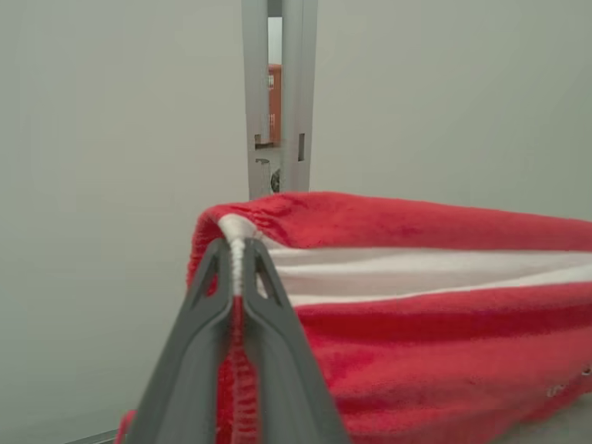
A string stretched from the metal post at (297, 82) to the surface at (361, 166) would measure 0.150 m.
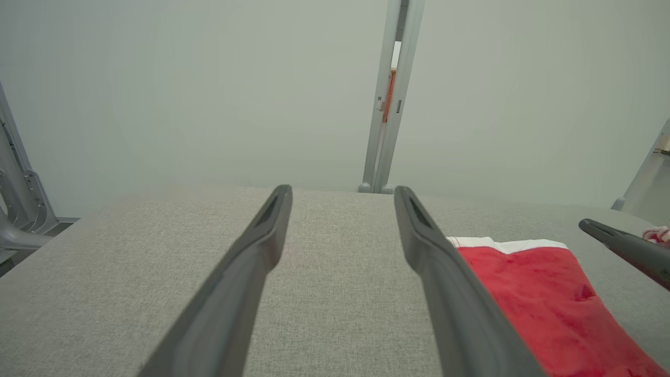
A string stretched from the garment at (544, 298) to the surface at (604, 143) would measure 0.945 m.
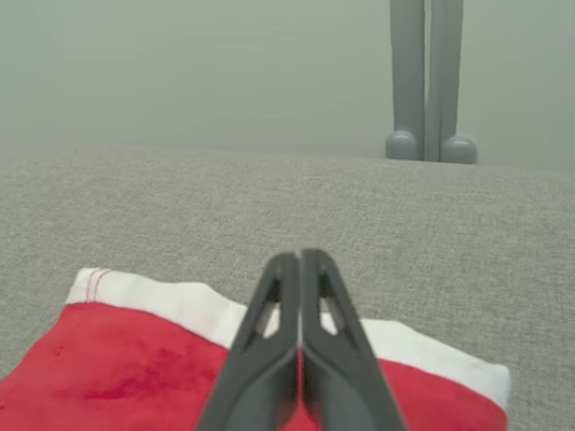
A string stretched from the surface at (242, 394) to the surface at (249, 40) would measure 0.666 m.
